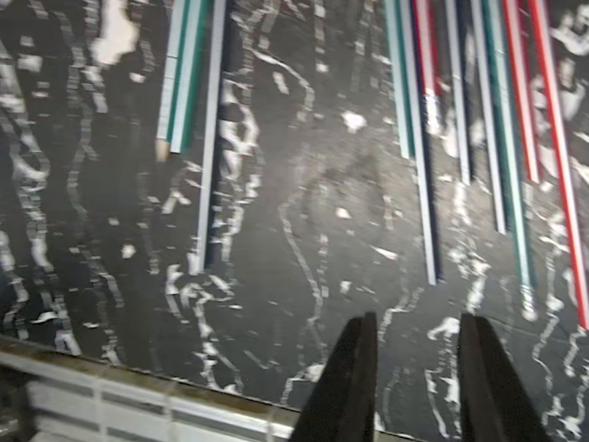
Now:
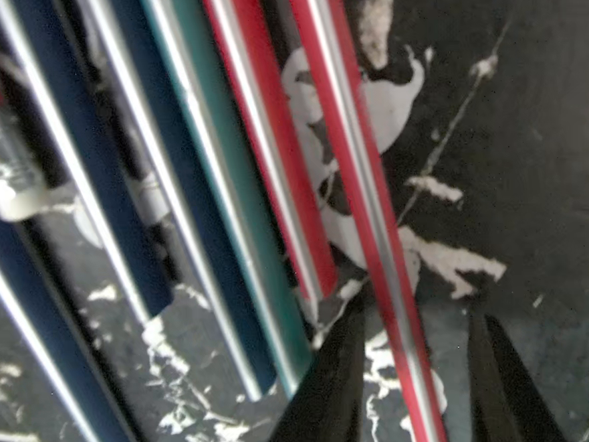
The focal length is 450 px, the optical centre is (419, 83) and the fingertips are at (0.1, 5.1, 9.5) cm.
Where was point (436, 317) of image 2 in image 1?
[585, 208]
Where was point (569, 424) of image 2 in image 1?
out of view
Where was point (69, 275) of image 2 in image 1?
[434, 165]
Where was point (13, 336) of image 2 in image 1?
[408, 194]
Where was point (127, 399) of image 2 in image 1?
[438, 237]
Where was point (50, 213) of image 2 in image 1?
[438, 138]
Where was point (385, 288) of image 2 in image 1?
[564, 189]
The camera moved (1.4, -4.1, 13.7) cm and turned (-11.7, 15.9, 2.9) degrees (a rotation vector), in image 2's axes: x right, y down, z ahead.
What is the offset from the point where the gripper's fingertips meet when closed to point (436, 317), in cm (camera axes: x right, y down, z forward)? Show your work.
Same point in image 1: (585, 208)
Lens distortion: small
Corrected for the turn = (585, 208) rotated by (11.7, -15.9, -2.9) degrees = (453, 103)
Parallax in y = 103 − 317 = -214 px
Pixels from centre = 103 − 83 = 20 px
Depth = (focal length × move down − pixels from centre × move ahead) ÷ parallax = (450 × (-4.1) − 20 × 13.7) ÷ (-214) = (-1845 − 274) ÷ (-214) = -2119 ÷ (-214) = 9.9 cm
Right of the camera ≈ 0.4 cm
Down from the camera ≈ 4.8 cm
From the fingertips = (right, down, depth) − fingertips = (0.4, 4.8, 9.9) − (0.1, 5.1, 9.5) = (0.3, -0.3, 0.4) cm
Between the fingers? yes
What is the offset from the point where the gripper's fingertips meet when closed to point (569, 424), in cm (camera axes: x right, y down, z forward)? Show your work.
Same point in image 1: out of view, so can't triangulate
Depth by eye ≈ 11.6 cm
Right of the camera ≈ 3.9 cm
Down from the camera ≈ 8.2 cm
From the fingertips = (right, down, depth) − fingertips = (3.9, 8.2, 11.6) − (0.1, 5.1, 9.5) = (3.8, 3.1, 2.1) cm
Between the fingers? no
